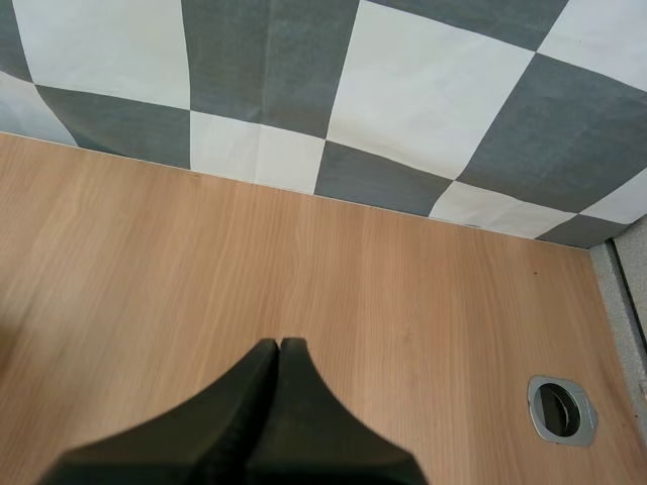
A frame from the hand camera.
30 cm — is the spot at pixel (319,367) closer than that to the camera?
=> Nope.
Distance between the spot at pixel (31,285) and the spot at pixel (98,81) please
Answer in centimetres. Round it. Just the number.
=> 22
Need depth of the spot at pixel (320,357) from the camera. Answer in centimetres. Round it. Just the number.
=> 41
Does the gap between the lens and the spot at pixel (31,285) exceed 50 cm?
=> Nope.
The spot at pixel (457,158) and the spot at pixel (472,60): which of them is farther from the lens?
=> spot at pixel (457,158)
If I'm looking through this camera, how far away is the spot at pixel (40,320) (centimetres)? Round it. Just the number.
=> 37
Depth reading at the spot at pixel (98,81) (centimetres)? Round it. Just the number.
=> 41
